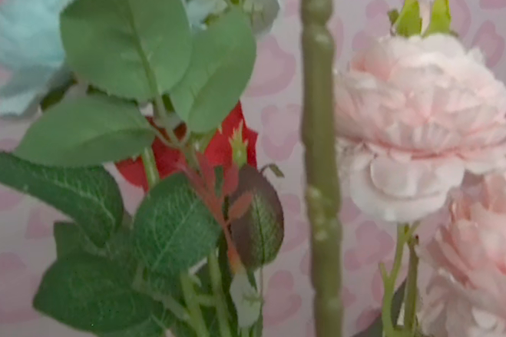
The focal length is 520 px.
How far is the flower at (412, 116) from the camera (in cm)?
16.7
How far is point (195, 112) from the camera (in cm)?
17.7
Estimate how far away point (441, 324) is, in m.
0.179
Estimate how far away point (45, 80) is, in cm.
15.4
